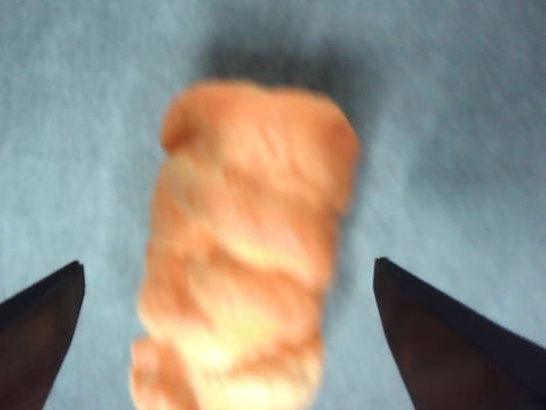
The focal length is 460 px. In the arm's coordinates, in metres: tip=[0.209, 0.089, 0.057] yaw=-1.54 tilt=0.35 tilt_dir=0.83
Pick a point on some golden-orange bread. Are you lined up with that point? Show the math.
Golden-orange bread: pixel (245, 248)
Where the gripper would land: (232, 274)
Error right in the image ≈ 0.005 m
Error up in the image ≈ 0.010 m
Image right, in the arm's axes = (cos(yaw), sin(yaw)) = (cos(-1.54), sin(-1.54)) = (0.031, -1.000)
Image up, in the arm's axes = (-sin(yaw), cos(yaw)) = (1.000, 0.031)
Move = error right × image right + error up × image up = 0.005 × (0.031, -1.000) + 0.010 × (1.000, 0.031) = (0.010, -0.005) m
New position = tip + move = (0.209, 0.089) + (0.010, -0.005) = (0.219, 0.084) m
Length of the move = √(0.010² + (-0.005)²) = 0.011 m
Lined up (within 0.02 m)? 0.011 < 0.02, so yes
